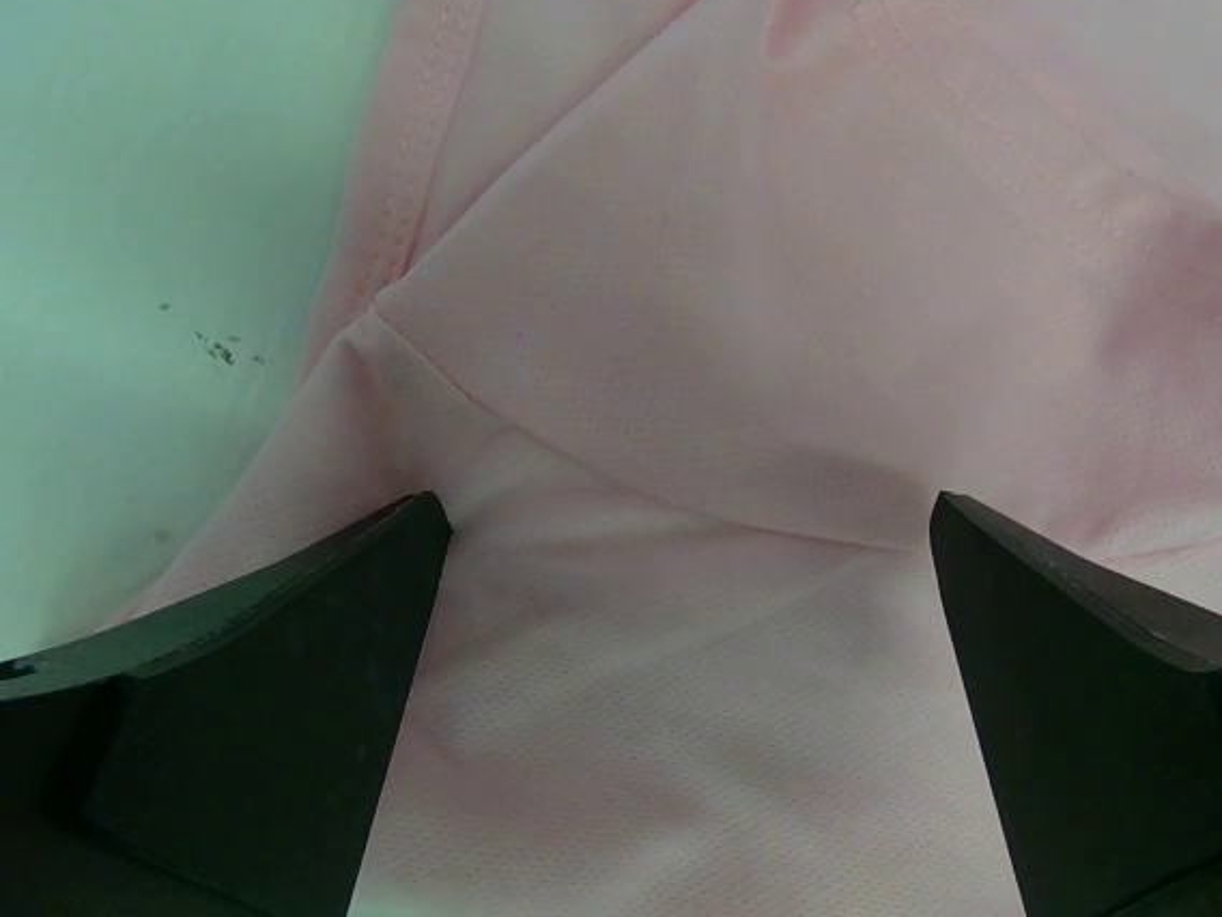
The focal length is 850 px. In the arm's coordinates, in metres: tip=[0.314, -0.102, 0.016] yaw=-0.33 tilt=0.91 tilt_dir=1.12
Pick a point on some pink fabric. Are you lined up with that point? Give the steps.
Pink fabric: pixel (747, 248)
Going straight down, the gripper lands at: (684, 510)
Offset right in the image ≈ 0.012 m
Offset up in the image ≈ 0.046 m
Image right, in the arm's axes = (cos(yaw), sin(yaw)) = (cos(-0.33), sin(-0.33)) = (0.946, -0.324)
Image up, in the arm's axes = (-sin(yaw), cos(yaw)) = (0.324, 0.946)
Move = offset right * image right + offset up * image up = 0.012 * (0.946, -0.324) + 0.046 * (0.324, 0.946) = (0.026, 0.040) m
Target = tip + move = (0.314, -0.102) + (0.026, 0.040) = (0.340, -0.062) m
Distance to move = sqrt(0.026^2 + 0.040^2) = 0.048 m
Lined up (within 0.02 m)? 0.048 >= 0.02, so no
